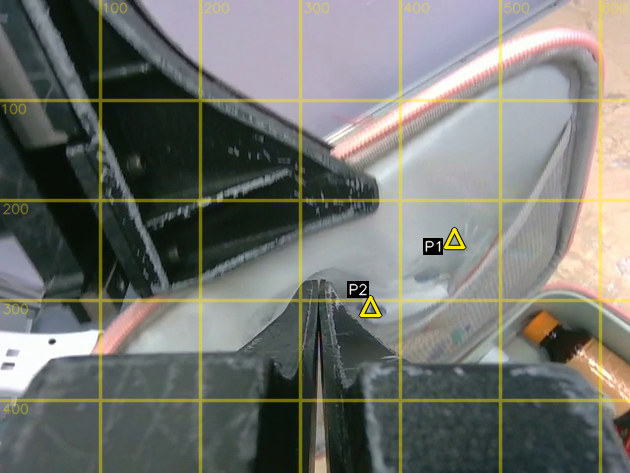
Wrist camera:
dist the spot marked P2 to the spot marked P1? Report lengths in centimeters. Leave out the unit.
5.1
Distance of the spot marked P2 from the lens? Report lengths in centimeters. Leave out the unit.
18.3
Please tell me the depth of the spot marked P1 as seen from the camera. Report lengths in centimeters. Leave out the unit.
18.1
